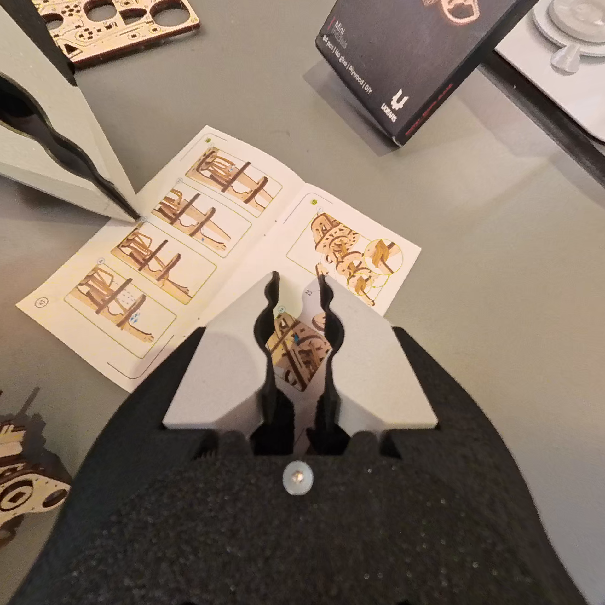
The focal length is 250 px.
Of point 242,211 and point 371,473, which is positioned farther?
point 242,211

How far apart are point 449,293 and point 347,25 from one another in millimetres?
186

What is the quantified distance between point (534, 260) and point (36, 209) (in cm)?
32.3

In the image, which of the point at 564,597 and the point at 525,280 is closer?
the point at 564,597

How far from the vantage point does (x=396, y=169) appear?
0.594 feet

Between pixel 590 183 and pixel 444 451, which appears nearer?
pixel 444 451

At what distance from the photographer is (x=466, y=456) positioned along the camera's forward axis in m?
0.056

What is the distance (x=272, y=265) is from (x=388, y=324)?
0.086 m

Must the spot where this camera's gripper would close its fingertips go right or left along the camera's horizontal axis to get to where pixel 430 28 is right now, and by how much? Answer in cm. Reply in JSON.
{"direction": "right", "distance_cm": 7.3}

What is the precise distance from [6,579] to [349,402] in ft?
0.586

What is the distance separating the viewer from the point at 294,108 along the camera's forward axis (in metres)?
0.193

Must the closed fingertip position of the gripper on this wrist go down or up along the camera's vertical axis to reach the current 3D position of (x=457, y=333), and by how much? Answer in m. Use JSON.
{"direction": "down", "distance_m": 0.034}

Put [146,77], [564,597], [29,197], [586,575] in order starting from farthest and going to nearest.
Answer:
[146,77], [29,197], [586,575], [564,597]

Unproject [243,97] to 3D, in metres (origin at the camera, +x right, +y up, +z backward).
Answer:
(-0.045, 0.156, -0.194)

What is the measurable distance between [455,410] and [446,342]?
3.72 inches

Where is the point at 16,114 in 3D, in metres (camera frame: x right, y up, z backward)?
(-0.154, 0.102, -0.137)

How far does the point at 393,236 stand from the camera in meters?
0.166

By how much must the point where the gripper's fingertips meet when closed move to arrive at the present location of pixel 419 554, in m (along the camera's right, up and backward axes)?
(0.019, -0.055, 0.112)

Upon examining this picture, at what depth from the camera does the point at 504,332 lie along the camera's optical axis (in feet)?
0.496

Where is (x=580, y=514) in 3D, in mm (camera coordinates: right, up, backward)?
(138, -106, -126)

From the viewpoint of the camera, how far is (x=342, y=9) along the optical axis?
16.4 cm

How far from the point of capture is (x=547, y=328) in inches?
6.00

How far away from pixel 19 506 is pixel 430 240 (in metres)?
0.245

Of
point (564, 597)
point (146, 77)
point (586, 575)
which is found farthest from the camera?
point (146, 77)

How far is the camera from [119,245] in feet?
0.519

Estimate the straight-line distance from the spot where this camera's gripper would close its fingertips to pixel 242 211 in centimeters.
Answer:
6.1

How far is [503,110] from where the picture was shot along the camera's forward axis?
7.83 inches
